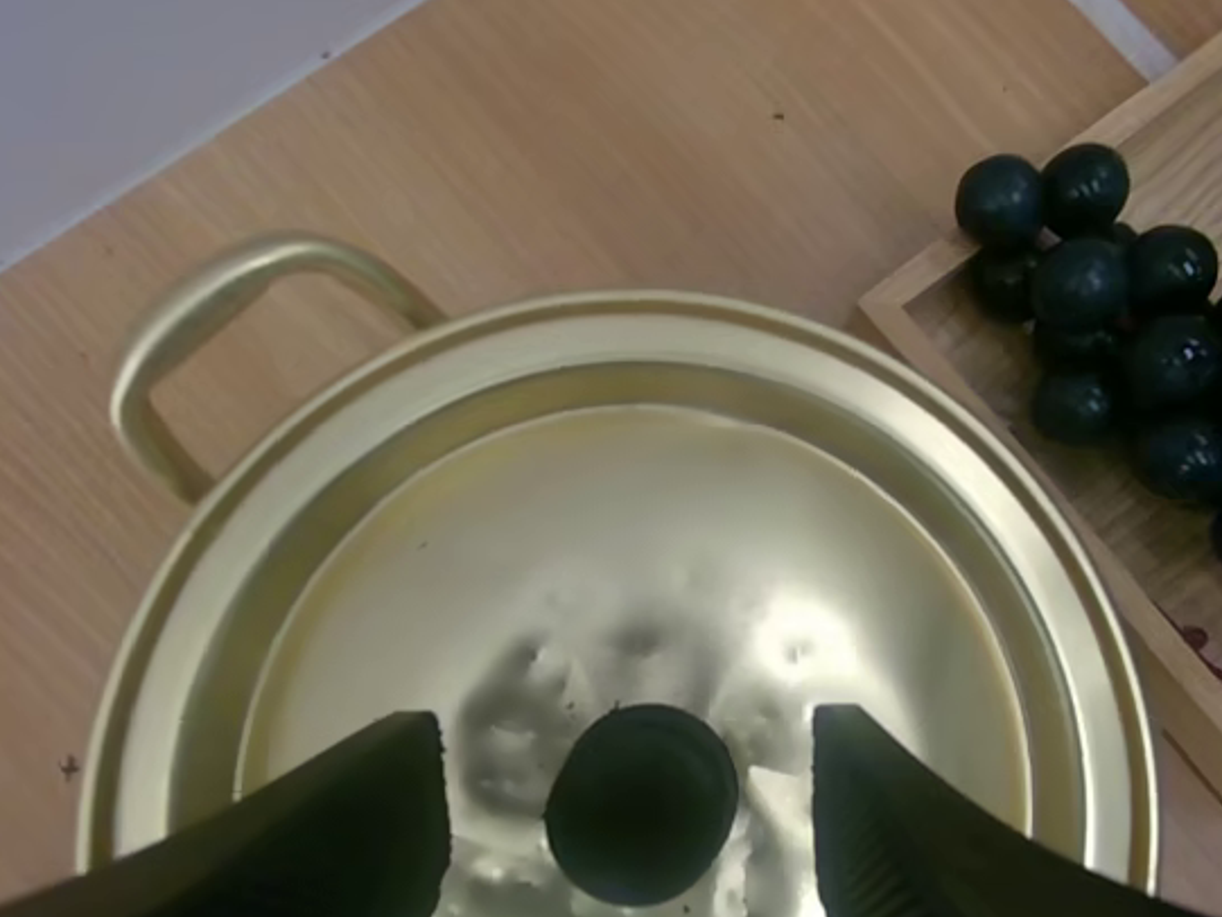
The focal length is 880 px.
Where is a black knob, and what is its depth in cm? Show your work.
Location: (644, 807)
Endpoints: (564, 766), (723, 846)
Size in pixels = sqrt((723 - 564)^2 + (846 - 766)^2) = 178 px
Actual size ≈ 2.5 cm
Depth = focal length * actual size / size in pixels = 880 * 2.5 / 178 = 12.4 cm
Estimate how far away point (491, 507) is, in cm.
15.4
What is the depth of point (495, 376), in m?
0.150
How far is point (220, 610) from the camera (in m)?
0.141
